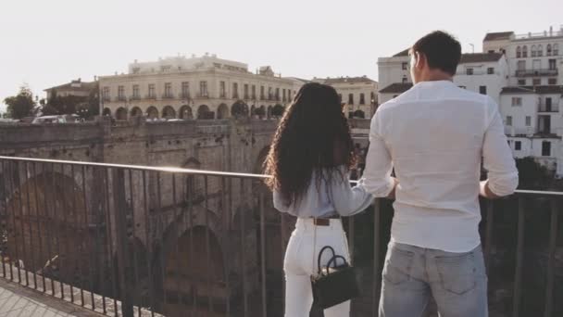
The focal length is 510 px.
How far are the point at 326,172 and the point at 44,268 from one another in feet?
15.6

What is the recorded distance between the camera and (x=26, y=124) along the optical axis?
592 inches

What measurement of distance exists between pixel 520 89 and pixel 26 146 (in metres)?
39.8

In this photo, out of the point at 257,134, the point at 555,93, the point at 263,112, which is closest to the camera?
the point at 257,134

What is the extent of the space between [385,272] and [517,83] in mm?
56048

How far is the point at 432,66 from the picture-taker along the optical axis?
219 centimetres

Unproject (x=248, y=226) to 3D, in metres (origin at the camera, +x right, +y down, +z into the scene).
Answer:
(-1.32, 2.73, 20.39)

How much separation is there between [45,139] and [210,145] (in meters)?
10.2

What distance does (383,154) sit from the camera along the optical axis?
7.50 feet

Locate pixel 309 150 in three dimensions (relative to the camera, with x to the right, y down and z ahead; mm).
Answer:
(138, -38, 2482)

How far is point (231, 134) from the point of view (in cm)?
2719

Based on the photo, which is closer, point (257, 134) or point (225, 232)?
point (225, 232)

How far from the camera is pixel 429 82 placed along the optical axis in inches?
85.6

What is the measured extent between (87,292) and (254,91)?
61.6 meters

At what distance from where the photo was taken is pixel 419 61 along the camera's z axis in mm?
2229

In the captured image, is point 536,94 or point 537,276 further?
point 536,94

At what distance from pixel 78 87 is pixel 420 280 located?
8338cm

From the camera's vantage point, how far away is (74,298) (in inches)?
183

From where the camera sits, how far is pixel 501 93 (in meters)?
43.5

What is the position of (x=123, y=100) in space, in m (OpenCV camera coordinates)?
(-18.85, -6.91, 60.66)

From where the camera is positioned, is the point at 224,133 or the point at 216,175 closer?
the point at 216,175

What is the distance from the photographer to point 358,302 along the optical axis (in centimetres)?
2066

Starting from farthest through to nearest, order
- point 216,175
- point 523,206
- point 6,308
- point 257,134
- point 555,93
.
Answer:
point 555,93 > point 257,134 > point 6,308 > point 216,175 > point 523,206
